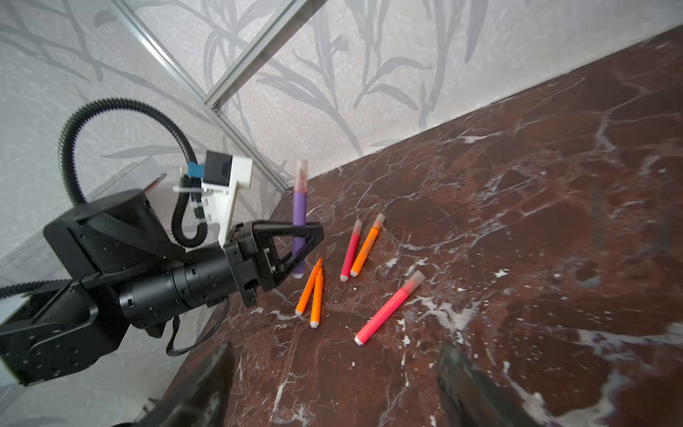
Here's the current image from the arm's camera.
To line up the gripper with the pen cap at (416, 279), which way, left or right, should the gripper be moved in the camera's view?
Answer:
right
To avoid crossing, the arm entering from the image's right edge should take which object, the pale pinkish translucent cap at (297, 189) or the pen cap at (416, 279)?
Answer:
the pen cap
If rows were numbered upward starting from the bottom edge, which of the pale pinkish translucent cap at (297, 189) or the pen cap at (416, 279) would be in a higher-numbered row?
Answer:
the pale pinkish translucent cap
